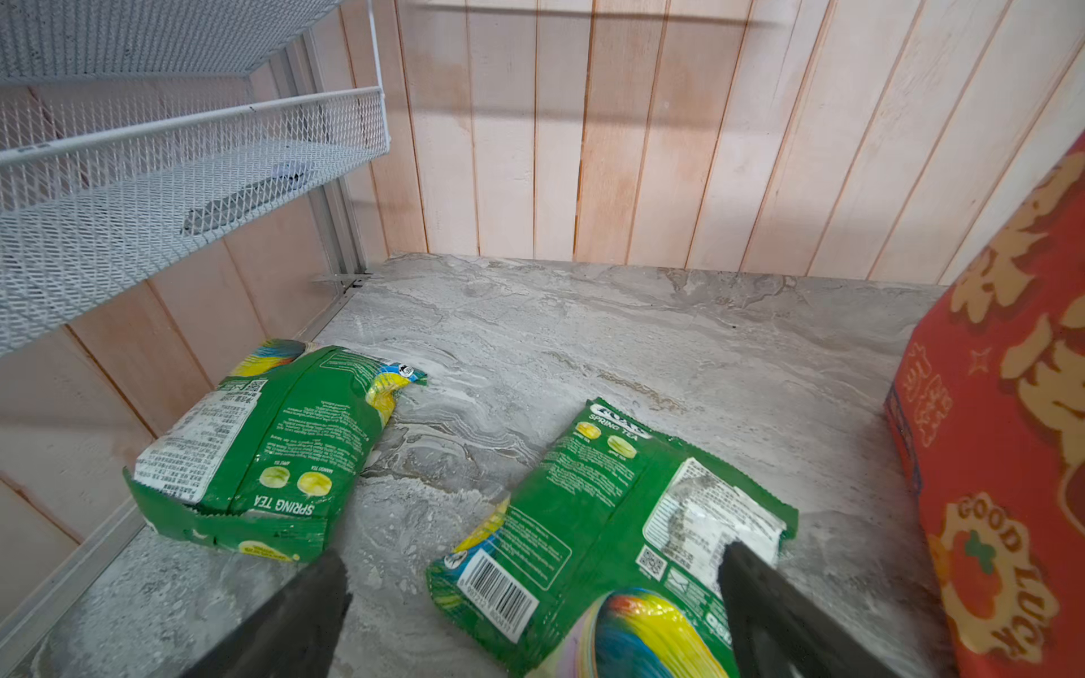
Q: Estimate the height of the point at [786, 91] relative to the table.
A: roughly 0.174 meters
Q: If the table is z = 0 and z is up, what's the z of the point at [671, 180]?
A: roughly 0.094 meters
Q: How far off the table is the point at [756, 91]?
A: roughly 0.173 meters
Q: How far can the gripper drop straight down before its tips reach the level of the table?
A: roughly 0.109 meters
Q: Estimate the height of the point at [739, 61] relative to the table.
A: roughly 0.195 meters
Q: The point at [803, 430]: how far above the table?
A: roughly 0.000 meters
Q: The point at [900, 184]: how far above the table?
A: roughly 0.099 meters
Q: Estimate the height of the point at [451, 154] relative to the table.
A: roughly 0.110 meters
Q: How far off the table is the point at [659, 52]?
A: roughly 0.200 meters
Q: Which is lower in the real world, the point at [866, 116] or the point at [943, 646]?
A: the point at [943, 646]
